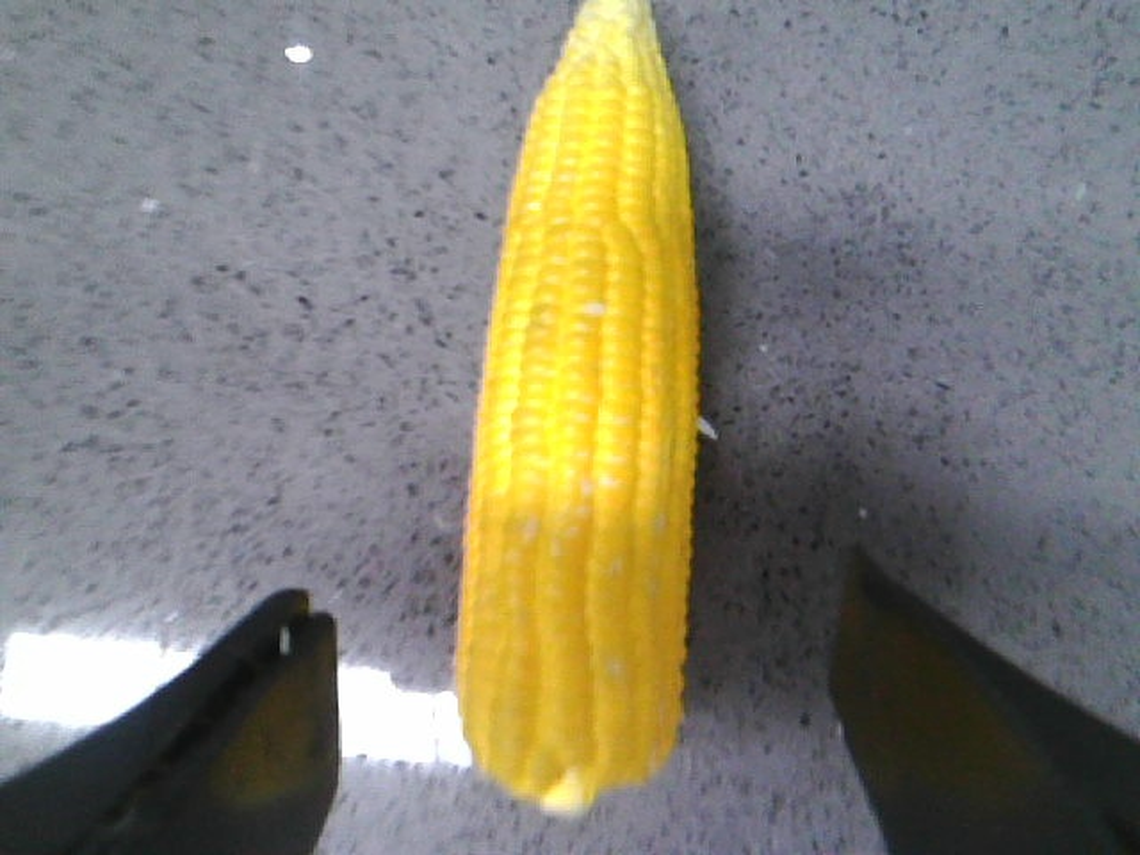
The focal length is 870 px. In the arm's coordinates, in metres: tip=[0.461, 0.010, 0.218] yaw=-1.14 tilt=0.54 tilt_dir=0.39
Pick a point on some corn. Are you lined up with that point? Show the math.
Corn: at (579, 508)
Where the gripper would land: (579, 622)
Gap right in the image ≈ 0.000 m
Gap up in the image ≈ 0.021 m
Image right, in the arm's axes = (cos(yaw), sin(yaw)) = (cos(-1.14), sin(-1.14)) = (0.418, -0.909)
Image up, in the arm's axes = (-sin(yaw), cos(yaw)) = (0.909, 0.418)
Move = gap right * image right + gap up * image up = 0.000 * (0.418, -0.909) + 0.021 * (0.909, 0.418) = (0.019, 0.009) m
Target = tip + move = (0.461, 0.010) + (0.019, 0.009) = (0.480, 0.019) m
Distance to move = sqrt(0.019^2 + 0.009^2) = 0.021 m
Lined up (within 0.02 m)? 0.021 >= 0.02, so no
